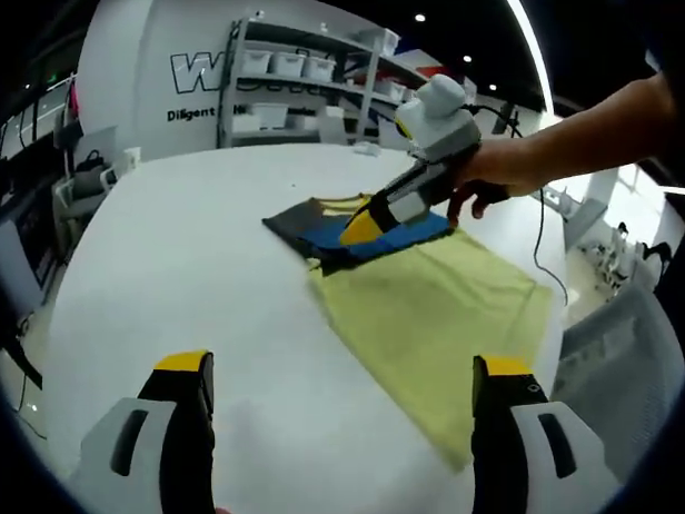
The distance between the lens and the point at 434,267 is 316mm.
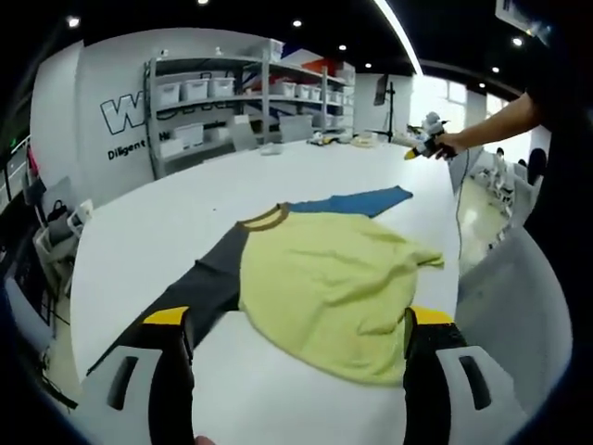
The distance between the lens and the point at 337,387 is 158mm.
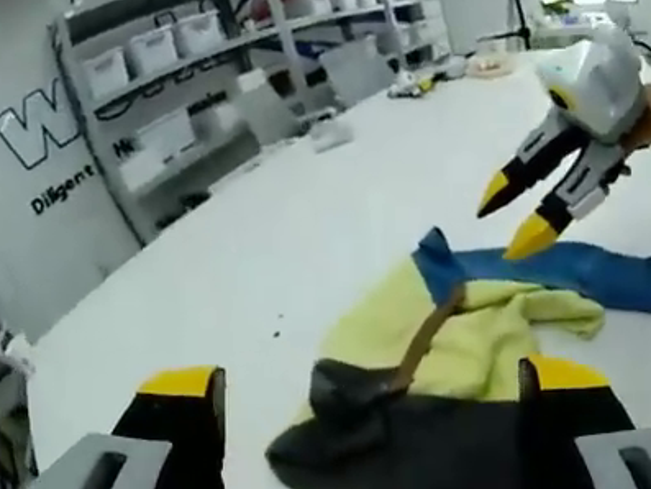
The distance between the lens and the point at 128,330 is 567mm.
